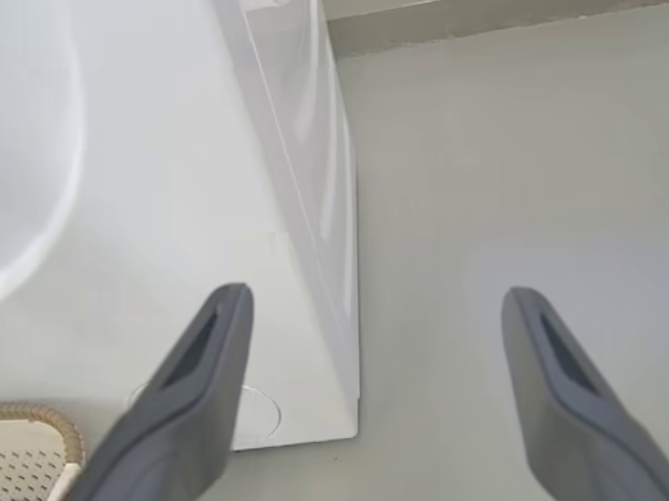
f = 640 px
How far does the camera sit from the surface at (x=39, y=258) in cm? 38.4 cm, roughly.
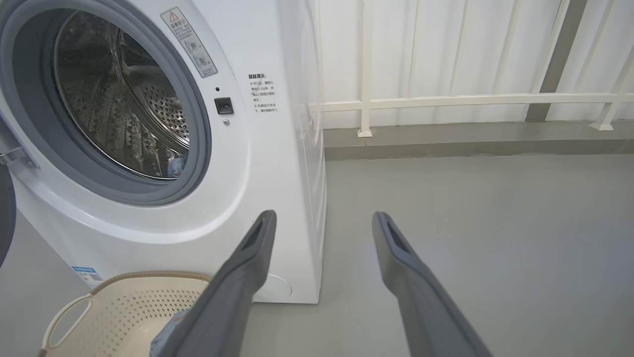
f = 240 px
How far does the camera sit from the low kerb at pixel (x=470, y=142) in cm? 104.9 cm, roughly.
